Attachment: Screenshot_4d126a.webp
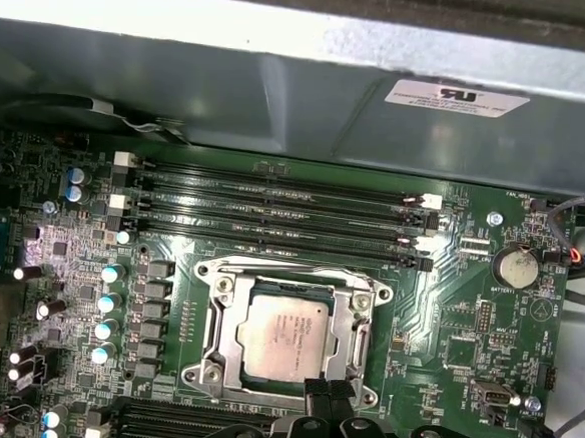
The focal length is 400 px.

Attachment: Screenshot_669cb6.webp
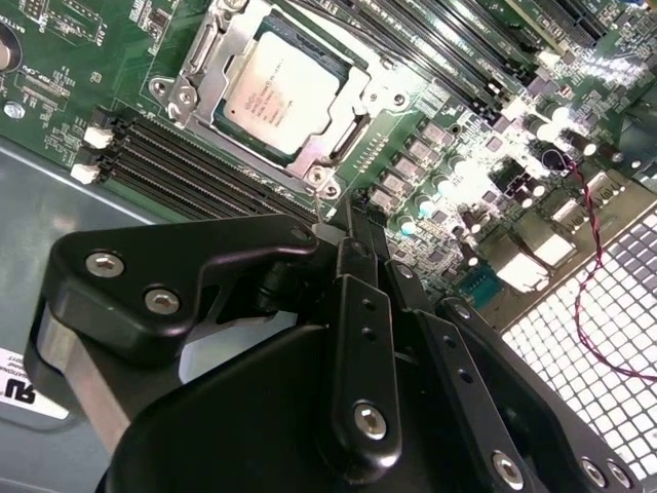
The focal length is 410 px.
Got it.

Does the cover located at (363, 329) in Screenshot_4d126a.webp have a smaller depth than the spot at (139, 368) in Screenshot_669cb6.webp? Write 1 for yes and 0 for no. 0
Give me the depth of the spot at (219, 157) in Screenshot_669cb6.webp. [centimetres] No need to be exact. 20 cm.
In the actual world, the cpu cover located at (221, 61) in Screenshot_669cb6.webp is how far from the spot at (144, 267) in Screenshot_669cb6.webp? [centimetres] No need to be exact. 13 cm.
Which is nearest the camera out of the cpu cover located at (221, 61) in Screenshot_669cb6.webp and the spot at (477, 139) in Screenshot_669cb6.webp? The cpu cover located at (221, 61) in Screenshot_669cb6.webp.
